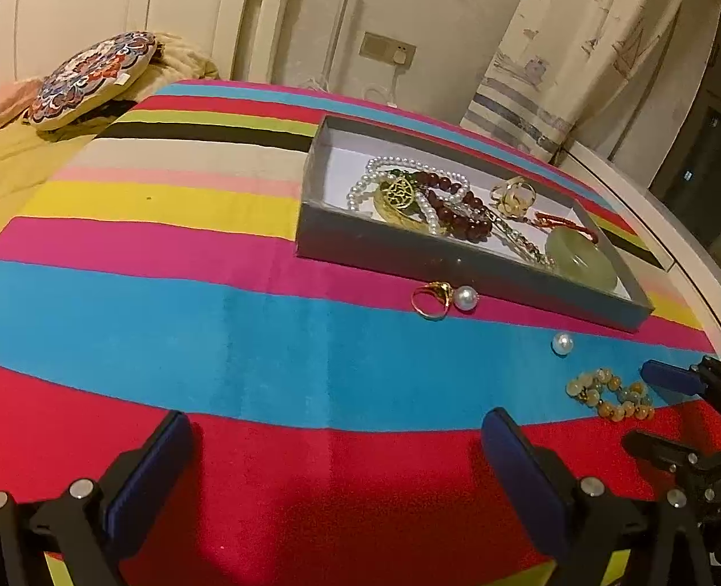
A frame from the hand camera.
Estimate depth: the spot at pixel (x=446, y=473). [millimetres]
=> 124 mm or so.
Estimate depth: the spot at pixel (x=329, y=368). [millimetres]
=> 144 mm or so.
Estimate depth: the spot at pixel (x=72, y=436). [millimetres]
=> 88 mm or so.
